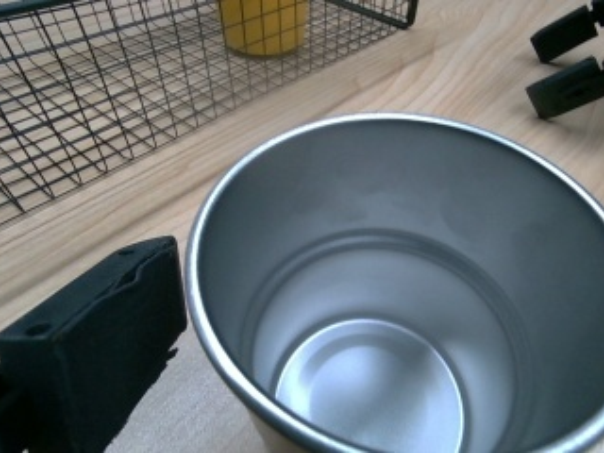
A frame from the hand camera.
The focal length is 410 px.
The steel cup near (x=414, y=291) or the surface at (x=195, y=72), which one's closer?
The steel cup near (x=414, y=291).
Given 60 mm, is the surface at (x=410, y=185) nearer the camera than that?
No.
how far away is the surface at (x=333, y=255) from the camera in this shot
Roughly 119 mm.
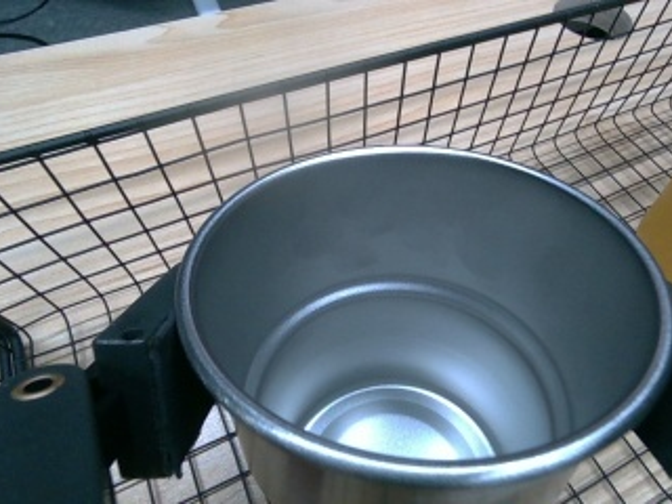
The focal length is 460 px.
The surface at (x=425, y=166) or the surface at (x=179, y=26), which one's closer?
The surface at (x=425, y=166).
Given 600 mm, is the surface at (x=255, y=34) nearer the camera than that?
Yes.
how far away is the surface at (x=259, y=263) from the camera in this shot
Roughly 91 mm.
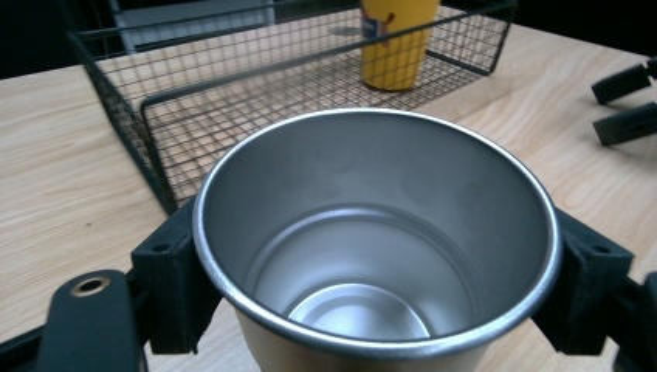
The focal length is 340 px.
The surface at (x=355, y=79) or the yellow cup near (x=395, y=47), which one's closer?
The yellow cup near (x=395, y=47).
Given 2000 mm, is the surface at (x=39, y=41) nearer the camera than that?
Yes.
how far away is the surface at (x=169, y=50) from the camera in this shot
Roughly 432 mm.
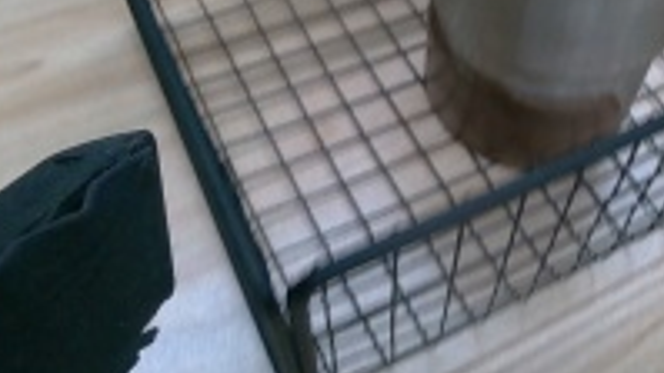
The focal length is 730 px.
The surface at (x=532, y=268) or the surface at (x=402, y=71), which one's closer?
The surface at (x=532, y=268).
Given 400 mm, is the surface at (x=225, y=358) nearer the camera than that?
Yes.
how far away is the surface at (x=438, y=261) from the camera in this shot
Roughly 197 mm.
